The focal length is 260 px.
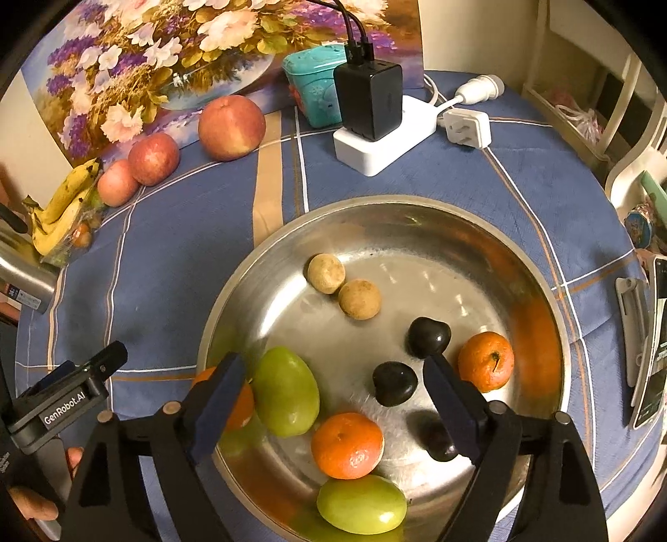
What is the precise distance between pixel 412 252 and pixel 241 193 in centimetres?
16.3

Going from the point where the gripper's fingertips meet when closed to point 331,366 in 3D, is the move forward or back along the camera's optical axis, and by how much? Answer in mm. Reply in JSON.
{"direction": "forward", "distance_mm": 28}

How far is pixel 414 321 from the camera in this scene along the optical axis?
14.7cm

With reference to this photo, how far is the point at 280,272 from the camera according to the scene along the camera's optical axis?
168 mm

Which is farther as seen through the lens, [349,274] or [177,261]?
[177,261]

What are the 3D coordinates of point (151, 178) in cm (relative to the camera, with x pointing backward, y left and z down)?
(-24.8, 23.4, -14.0)

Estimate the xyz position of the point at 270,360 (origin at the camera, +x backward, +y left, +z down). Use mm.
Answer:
(-138, 35, 42)

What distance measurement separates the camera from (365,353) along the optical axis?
158mm

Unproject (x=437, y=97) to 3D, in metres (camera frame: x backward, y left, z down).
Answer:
(-0.235, -0.132, -0.237)

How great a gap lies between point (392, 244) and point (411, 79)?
0.904 feet

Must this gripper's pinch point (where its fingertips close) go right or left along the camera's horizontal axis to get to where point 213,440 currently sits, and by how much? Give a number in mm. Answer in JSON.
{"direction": "left", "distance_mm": 42}

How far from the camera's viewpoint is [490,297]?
0.151 m

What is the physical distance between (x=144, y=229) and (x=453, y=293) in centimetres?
32.2

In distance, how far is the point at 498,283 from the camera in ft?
0.481

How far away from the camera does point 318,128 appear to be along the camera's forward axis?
25.0 cm

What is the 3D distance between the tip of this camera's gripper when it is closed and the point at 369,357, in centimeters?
3.7

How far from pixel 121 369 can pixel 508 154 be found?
1.509 feet

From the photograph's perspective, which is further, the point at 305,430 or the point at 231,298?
the point at 231,298

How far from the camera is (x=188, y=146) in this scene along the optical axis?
11.47 inches

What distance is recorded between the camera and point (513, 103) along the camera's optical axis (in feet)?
0.802

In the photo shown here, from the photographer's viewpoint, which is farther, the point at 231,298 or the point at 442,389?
the point at 231,298

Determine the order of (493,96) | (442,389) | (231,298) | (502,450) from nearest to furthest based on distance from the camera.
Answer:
1. (502,450)
2. (442,389)
3. (231,298)
4. (493,96)

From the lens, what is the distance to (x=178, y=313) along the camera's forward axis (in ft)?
0.612

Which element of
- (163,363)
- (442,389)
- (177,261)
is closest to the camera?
(442,389)

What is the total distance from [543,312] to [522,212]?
105 millimetres

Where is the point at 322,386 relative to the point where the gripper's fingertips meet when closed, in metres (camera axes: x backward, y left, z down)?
(-0.024, 0.007, 0.027)
